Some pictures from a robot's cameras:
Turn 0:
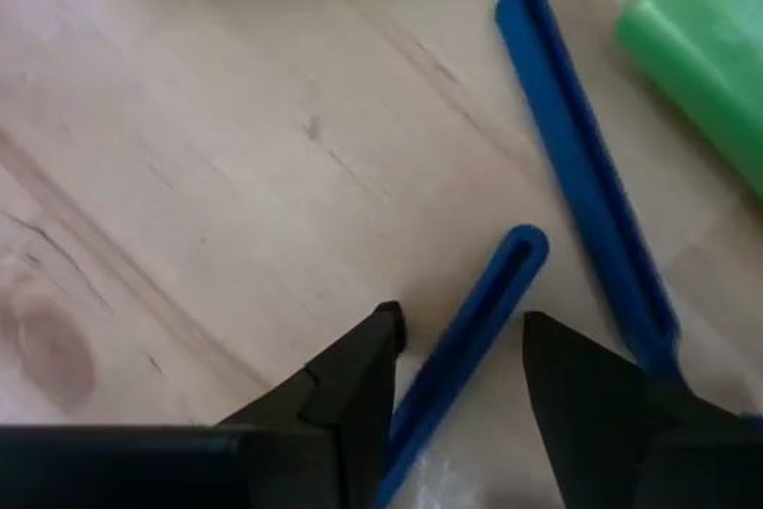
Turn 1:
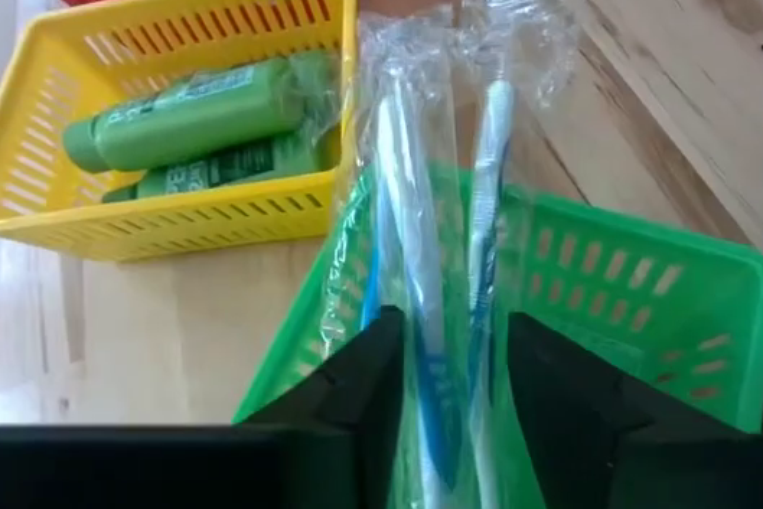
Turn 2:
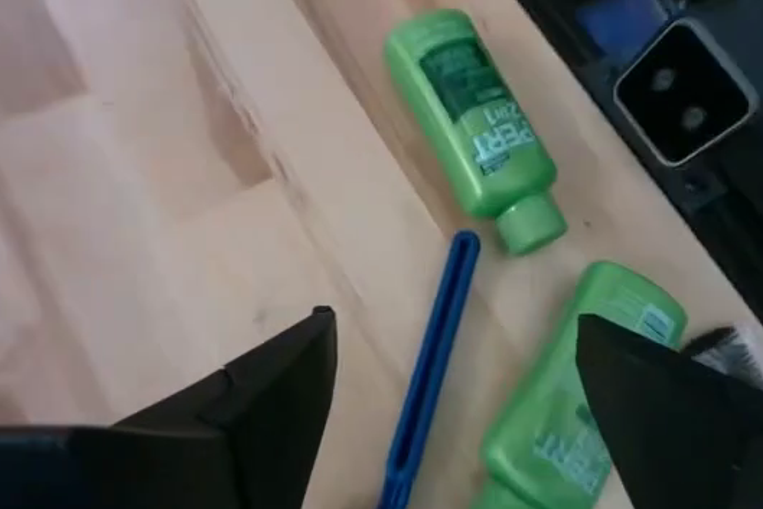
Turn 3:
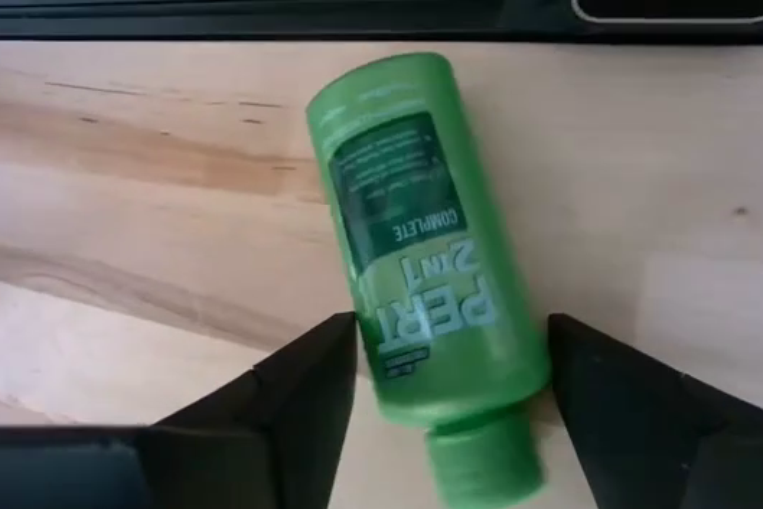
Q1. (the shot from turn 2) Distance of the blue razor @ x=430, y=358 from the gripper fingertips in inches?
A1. 2.0

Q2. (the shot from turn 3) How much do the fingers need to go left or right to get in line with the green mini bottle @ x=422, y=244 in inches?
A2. 0.4 to the left

